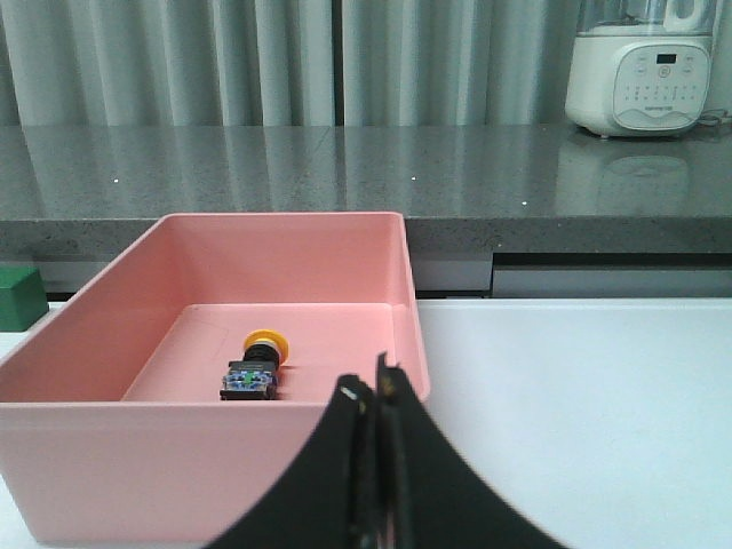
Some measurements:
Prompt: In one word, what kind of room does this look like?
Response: Kitchen

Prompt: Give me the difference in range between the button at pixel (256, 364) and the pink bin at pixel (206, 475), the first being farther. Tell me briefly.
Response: Approximately 13.4 centimetres.

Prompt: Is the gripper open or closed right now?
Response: It looks closed

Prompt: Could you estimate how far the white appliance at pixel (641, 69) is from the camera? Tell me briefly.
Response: Estimated at 88.2 centimetres.

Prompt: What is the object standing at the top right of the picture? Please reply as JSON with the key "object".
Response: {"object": "white kitchen appliance with a clear jug on top, like a blender"}

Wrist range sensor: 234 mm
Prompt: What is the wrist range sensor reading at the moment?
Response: The wrist range sensor reads 234 mm.

